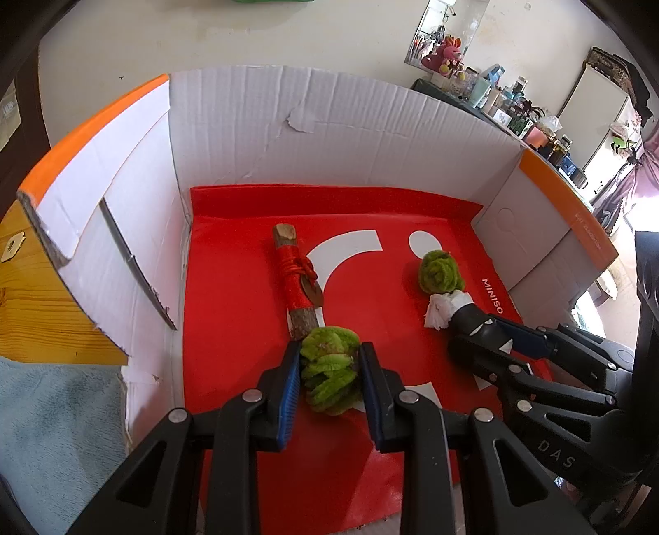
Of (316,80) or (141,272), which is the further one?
(316,80)

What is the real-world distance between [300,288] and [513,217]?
0.188 meters

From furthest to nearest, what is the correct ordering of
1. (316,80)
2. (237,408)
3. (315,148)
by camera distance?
1. (315,148)
2. (316,80)
3. (237,408)

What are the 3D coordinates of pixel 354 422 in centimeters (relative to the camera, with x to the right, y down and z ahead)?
(1.1, 6.4, 10.5)

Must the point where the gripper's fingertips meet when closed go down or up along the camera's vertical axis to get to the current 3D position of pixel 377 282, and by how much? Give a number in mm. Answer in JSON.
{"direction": "up", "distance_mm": 36}

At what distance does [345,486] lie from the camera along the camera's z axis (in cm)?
8.7

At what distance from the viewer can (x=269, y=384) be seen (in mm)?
82

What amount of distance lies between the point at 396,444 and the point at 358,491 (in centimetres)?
5.4

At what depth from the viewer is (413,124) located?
0.418 feet

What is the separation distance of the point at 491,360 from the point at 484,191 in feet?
0.484

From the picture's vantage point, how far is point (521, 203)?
159mm

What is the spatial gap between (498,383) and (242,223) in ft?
0.572

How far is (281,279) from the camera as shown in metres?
0.133

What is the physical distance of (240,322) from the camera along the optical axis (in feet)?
0.394

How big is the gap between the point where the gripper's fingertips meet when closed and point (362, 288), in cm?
4.2

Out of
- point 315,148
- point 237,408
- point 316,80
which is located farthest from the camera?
point 315,148

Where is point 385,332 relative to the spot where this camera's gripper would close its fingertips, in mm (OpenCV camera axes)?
(31, -9, 4)

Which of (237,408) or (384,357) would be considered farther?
(384,357)

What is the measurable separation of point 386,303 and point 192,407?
11.8 cm

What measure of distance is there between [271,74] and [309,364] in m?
0.137

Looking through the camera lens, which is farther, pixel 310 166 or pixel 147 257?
pixel 310 166

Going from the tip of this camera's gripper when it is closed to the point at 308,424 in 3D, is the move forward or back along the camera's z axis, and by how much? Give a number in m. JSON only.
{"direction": "back", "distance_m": 0.029}

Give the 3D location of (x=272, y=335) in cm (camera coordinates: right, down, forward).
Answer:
(-2.8, 2.5, 12.1)

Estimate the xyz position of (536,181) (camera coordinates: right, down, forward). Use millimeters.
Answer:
(166, -83, 140)

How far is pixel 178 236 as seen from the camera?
123 millimetres

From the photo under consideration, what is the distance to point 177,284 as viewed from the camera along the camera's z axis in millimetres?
116

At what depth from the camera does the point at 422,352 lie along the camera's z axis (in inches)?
5.22
